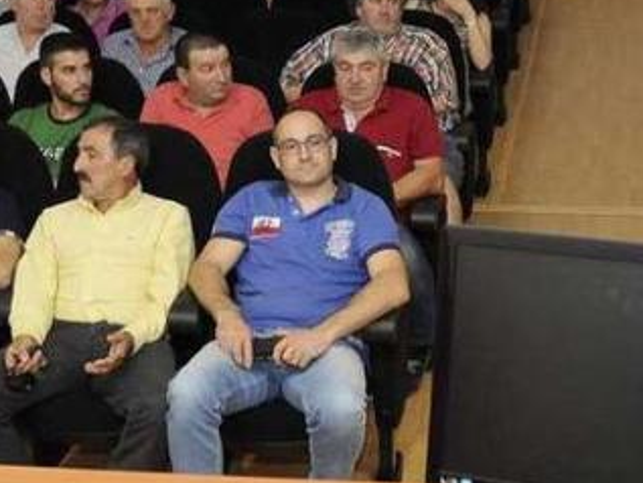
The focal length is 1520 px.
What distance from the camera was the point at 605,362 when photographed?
6.34ft

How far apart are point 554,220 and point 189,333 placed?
2.51m

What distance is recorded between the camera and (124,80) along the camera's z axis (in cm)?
513

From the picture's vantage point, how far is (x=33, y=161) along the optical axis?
4250mm

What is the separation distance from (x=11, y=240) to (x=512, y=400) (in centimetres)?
237

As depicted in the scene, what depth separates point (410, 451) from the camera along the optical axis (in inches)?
165

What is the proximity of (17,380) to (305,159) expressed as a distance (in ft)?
2.89

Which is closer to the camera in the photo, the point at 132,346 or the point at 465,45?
the point at 132,346

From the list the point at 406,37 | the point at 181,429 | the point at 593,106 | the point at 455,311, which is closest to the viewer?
the point at 455,311

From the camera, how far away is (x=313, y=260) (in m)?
3.85

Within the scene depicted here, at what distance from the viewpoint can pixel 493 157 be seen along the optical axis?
22.1 ft

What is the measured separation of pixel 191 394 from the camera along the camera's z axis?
3589 mm

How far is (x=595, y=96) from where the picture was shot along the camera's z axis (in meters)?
7.54

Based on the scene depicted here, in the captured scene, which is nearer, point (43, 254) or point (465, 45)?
point (43, 254)

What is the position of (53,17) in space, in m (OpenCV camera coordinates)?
(-1.04, -0.88, 6.09)

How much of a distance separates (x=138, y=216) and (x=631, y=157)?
10.7 feet

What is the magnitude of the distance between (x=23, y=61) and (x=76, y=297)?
7.77ft

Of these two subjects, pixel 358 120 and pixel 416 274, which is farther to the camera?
pixel 358 120

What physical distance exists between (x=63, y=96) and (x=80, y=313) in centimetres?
122

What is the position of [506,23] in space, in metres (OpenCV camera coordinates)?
(0.87, -1.03, 7.19)

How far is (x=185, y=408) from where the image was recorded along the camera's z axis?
3581 millimetres

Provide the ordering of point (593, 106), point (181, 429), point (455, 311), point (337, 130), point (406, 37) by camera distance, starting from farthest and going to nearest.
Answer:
1. point (593, 106)
2. point (406, 37)
3. point (337, 130)
4. point (181, 429)
5. point (455, 311)

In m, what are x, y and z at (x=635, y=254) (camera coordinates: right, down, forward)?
(0.40, 0.02, 1.90)
